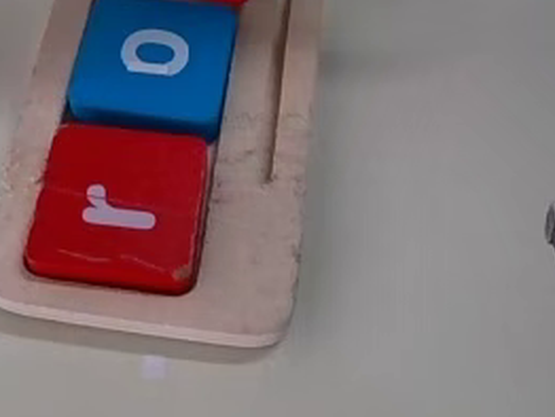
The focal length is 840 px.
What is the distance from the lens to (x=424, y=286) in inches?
6.46

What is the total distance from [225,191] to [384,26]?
0.06m

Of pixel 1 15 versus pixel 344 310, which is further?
pixel 1 15

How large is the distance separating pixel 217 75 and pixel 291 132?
1.9 centimetres

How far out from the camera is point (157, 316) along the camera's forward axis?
150mm

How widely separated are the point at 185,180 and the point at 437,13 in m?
0.08

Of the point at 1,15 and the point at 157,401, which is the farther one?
the point at 1,15

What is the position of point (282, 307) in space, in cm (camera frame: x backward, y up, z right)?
(-15.4, -1.8, 0.1)

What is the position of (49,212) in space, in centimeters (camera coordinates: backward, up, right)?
(-15.2, -0.1, -4.2)

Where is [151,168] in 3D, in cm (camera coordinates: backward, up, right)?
(-15.9, 0.8, -2.4)

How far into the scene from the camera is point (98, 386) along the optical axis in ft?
0.48

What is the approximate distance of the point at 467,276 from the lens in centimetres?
16.6

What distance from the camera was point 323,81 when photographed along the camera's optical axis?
7.22 inches

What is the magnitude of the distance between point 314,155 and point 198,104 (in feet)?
0.09

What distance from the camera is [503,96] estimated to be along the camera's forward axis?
0.19 m

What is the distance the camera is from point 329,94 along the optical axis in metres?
0.18

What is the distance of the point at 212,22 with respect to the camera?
176 millimetres

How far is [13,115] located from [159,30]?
0.04 meters

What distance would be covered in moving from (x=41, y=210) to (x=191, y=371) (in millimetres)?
40

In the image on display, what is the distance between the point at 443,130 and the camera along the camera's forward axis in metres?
0.18
